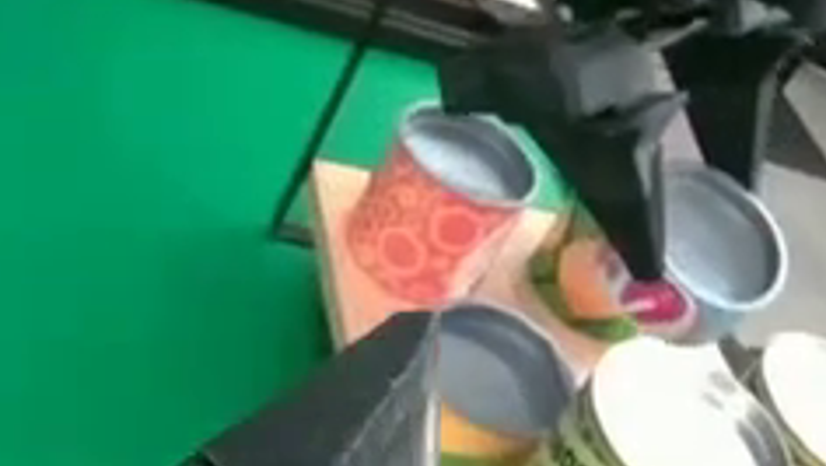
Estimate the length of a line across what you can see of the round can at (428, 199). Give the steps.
Physical size ≈ 5.7 cm
Edge pixels: (377, 172), (503, 240)
Apparent size = √((503 − 377)² + (240 − 172)²) = 143 px
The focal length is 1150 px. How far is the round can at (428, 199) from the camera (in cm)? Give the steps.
Depth = focal length × physical size ÷ apparent size = 1150 × 5.7 ÷ 143 = 45.8 cm
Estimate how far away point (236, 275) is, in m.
0.494
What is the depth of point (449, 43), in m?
0.719
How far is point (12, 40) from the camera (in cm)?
54.2
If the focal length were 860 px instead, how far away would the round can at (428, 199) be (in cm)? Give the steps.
Depth = focal length × physical size ÷ apparent size = 860 × 5.7 ÷ 143 = 34.3 cm
